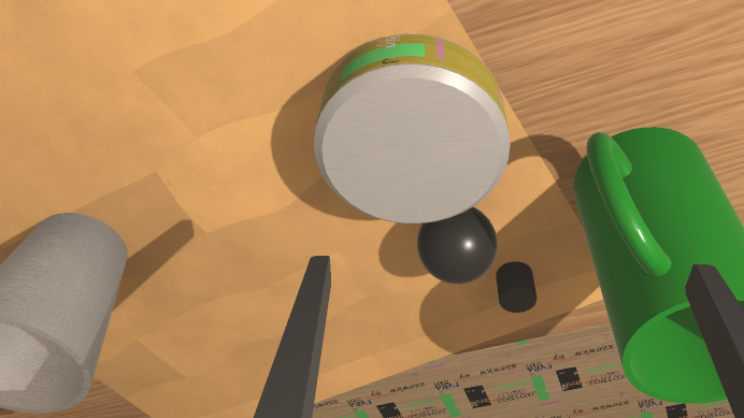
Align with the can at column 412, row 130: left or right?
Left.
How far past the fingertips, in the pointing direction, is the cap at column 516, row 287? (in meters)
0.165 m.
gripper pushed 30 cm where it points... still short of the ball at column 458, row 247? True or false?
False.
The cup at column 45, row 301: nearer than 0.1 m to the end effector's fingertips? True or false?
False.
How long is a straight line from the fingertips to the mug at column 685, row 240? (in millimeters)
162 mm.
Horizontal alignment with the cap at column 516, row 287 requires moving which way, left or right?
Right.
